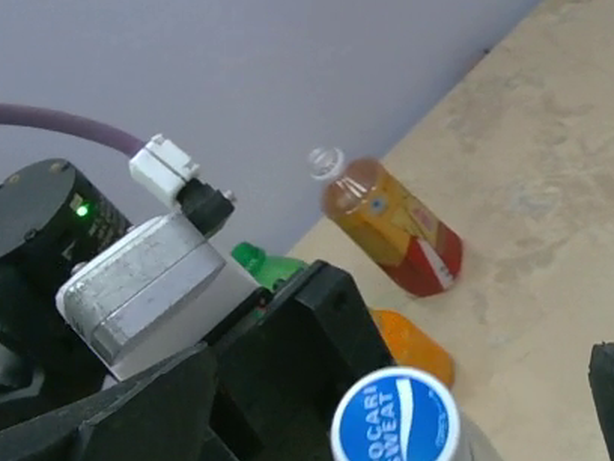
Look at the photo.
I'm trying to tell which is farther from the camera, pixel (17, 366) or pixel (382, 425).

pixel (17, 366)

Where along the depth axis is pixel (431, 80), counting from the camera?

807 mm

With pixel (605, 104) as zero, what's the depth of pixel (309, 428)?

-328 mm

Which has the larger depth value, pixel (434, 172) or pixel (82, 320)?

pixel (434, 172)

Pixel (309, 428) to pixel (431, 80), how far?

617 mm

